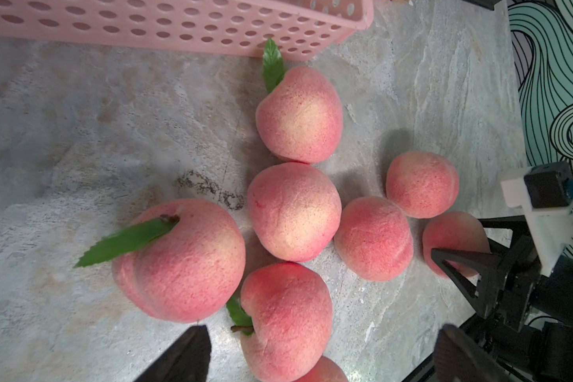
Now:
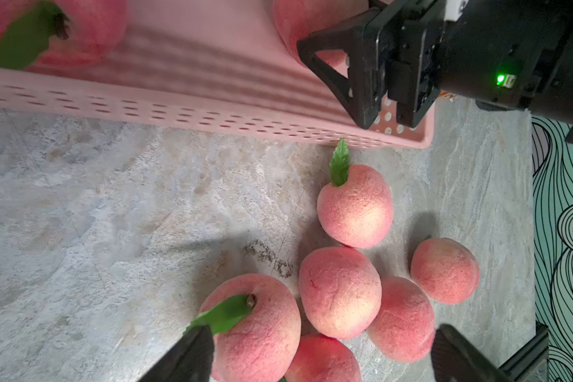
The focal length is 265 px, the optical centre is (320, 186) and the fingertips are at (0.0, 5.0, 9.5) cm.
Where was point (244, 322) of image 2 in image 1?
[159, 240]
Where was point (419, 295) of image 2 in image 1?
[388, 206]
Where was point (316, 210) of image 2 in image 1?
[257, 129]
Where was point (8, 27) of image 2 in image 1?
out of view
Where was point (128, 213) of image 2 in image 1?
[14, 148]
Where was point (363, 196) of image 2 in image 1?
[297, 93]
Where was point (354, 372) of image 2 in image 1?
[317, 291]
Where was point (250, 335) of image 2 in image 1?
[166, 252]
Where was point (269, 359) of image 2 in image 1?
[195, 276]
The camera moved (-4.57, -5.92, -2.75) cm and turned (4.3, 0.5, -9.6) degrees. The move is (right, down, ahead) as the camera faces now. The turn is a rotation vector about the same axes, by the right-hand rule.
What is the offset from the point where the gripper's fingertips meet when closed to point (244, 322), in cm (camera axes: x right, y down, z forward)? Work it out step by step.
Match in image 1: (159, 240)
Lens distortion: small
With the camera's turn undone = (159, 240) rotated by (-4.3, -0.5, 9.6) degrees = (145, 233)
Parallax in x = 145 - 244 = -99 px
Pixels from centre = 145 - 320 = -175 px
Depth = (focal length · move right - pixels from centre · move ahead) / parallax = (265 · (-4.57) - (-175) · (-2.75)) / (-99) = (-1211.05 - 481.25) / (-99) = -1692.3 / (-99) = 17.1 cm
Right of the camera ≈ -4.9 cm
Down from the camera ≈ 8.2 cm
From the fingertips = (right, down, depth) - fingertips = (-4.9, 8.2, 17.1) - (0.0, 5.0, 9.5) = (-4.9, 3.2, 7.6) cm
Between the fingers? no
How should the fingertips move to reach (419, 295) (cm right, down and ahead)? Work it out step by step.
Match in image 1: (388, 206)
Lens distortion: small, but non-square pixels can throw off triangulation
Estimated depth ≈ 27.6 cm
Right of the camera ≈ 10.3 cm
Down from the camera ≈ 10.6 cm
From the fingertips = (right, down, depth) - fingertips = (10.3, 10.6, 27.6) - (0.0, 5.0, 9.5) = (10.3, 5.6, 18.1) cm
Between the fingers? no
